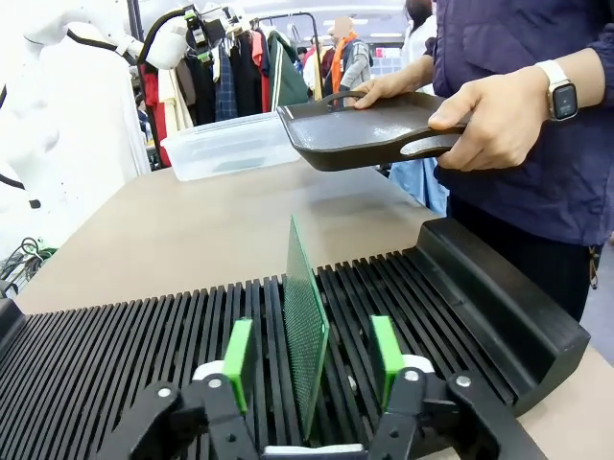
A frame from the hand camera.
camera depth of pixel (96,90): 60.4 in
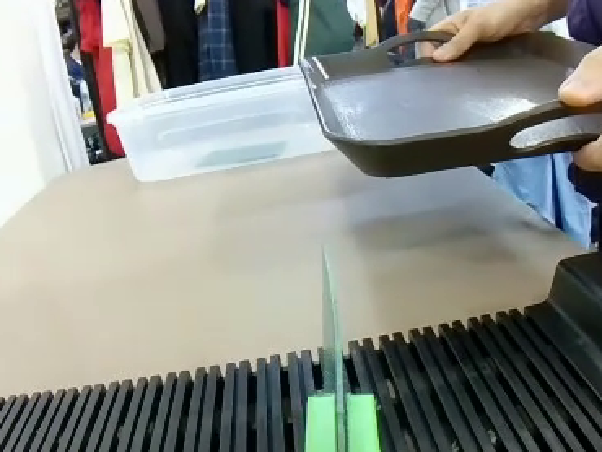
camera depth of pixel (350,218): 20.5 in
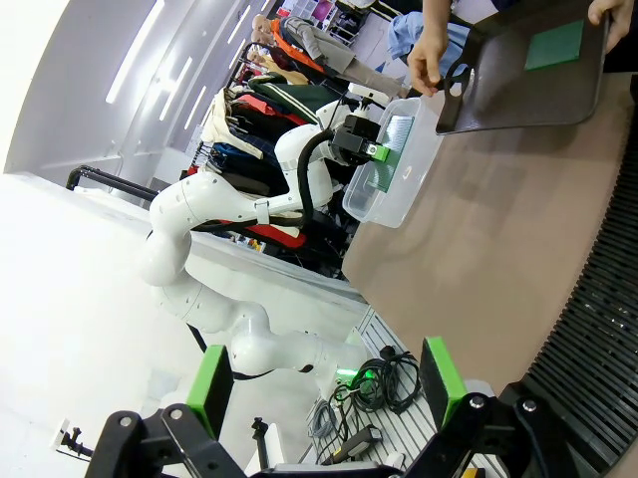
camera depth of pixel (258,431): 50.1 in
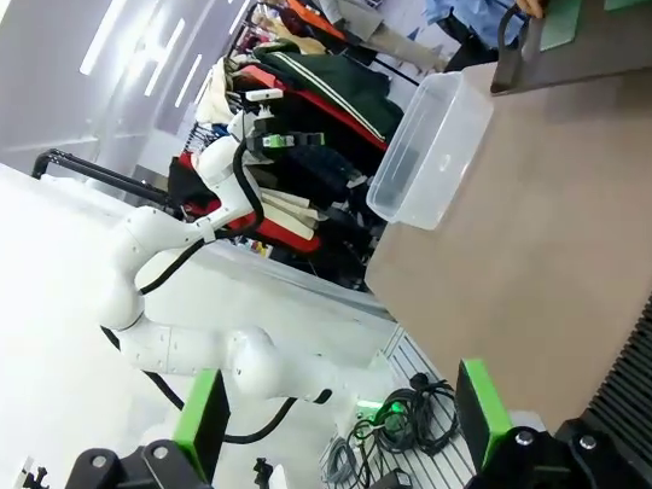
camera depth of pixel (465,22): 70.3 in
